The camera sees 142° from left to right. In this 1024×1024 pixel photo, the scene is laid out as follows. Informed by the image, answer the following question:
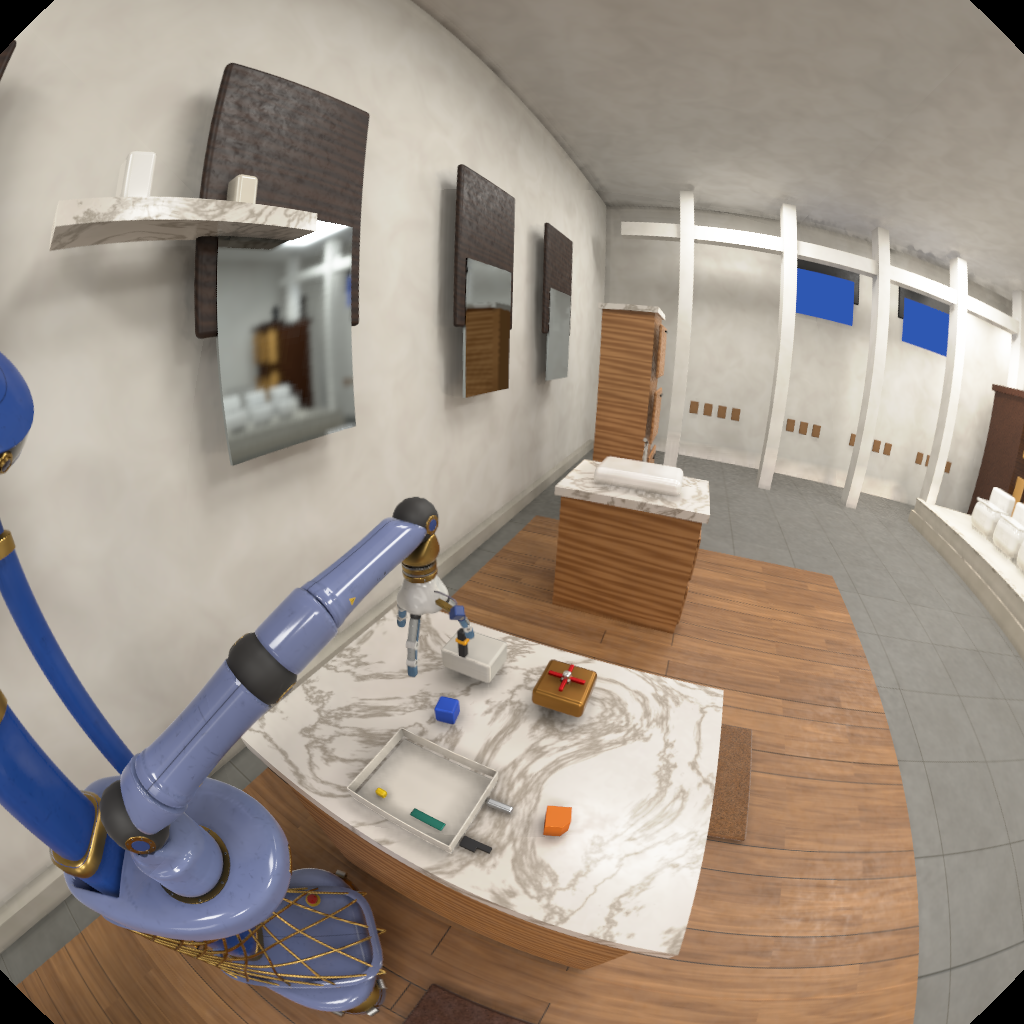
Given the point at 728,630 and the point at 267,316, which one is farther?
the point at 728,630

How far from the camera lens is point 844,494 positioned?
455.4cm

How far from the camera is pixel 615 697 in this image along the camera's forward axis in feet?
2.930

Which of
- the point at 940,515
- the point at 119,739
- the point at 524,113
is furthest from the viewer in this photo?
the point at 940,515

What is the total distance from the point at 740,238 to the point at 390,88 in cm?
460.8

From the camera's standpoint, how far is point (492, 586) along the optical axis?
2804mm

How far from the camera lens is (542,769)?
0.713m

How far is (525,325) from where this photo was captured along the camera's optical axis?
3543mm

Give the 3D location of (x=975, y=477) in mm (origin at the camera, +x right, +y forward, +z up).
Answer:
(8029, 3870, 598)

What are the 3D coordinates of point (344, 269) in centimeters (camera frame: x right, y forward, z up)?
(-70.0, 142.8, 101.4)

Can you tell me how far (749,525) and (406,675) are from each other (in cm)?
400.8

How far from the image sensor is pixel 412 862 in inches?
20.11

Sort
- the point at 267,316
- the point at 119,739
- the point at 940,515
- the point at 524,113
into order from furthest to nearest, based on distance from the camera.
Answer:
the point at 940,515 > the point at 524,113 > the point at 267,316 > the point at 119,739

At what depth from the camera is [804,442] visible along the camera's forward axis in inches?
211.25

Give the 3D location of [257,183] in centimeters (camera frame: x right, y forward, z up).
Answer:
(-85.1, 88.5, 109.9)

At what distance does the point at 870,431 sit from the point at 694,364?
289.4 cm

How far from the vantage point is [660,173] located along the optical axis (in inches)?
148.24

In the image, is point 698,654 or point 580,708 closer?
point 580,708

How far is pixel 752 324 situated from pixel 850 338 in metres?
1.673

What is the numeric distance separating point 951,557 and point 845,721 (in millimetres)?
3695

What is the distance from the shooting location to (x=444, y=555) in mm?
2975

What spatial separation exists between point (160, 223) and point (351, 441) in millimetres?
1410

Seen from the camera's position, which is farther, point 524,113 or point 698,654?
point 524,113
